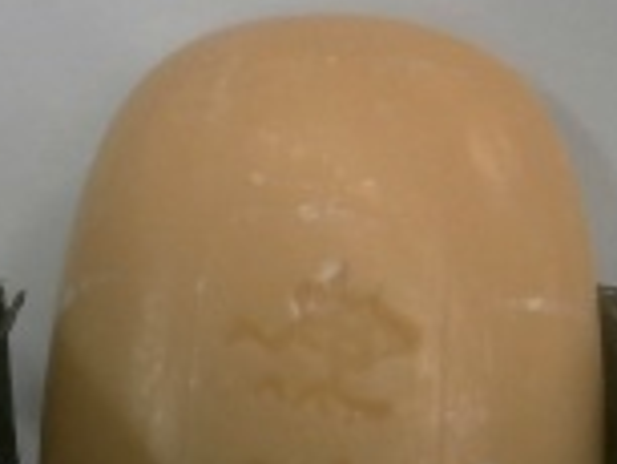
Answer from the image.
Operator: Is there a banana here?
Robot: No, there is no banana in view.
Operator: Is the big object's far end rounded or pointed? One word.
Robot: Rounded
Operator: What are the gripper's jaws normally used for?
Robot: Gripping and holding objects
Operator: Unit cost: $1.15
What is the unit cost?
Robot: $1.15
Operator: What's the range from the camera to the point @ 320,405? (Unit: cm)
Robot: 7 cm
